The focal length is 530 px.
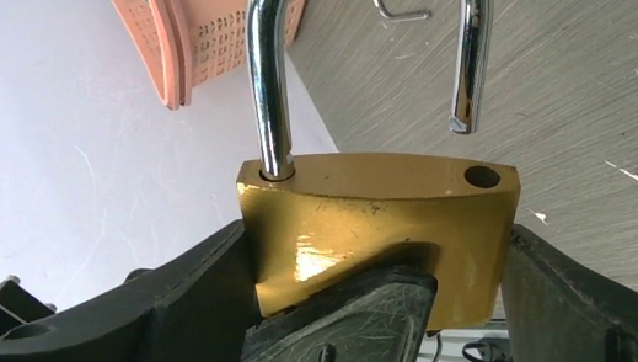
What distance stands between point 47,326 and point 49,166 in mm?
706

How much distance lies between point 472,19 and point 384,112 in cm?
49.6

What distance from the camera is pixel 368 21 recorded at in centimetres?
55.4

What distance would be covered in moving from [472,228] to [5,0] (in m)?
0.81

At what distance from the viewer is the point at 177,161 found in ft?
2.51

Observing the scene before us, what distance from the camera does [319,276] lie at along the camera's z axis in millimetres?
135

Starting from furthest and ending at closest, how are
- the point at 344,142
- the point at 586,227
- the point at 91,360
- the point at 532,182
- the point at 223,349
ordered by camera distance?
1. the point at 344,142
2. the point at 532,182
3. the point at 586,227
4. the point at 223,349
5. the point at 91,360

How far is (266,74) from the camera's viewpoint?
0.356 ft

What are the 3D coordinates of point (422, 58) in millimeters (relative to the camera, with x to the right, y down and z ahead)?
(100, -117, 500)

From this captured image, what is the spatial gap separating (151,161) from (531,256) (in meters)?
0.70

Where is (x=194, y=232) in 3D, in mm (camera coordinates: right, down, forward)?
(-165, 69, 750)

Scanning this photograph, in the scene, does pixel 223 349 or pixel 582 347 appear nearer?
pixel 582 347

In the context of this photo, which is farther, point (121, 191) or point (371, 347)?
point (121, 191)

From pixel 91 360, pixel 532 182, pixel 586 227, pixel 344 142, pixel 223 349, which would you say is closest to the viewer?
pixel 91 360

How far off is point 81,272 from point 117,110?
8.62 inches

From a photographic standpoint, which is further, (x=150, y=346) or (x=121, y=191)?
(x=121, y=191)

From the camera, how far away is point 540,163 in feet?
1.37

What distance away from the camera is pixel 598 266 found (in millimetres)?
406

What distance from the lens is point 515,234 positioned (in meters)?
0.13

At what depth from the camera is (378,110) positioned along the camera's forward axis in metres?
0.61

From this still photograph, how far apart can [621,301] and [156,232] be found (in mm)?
706

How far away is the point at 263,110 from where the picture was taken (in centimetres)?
11.4

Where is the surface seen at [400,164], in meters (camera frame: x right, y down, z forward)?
(0.020, -0.004, 0.129)
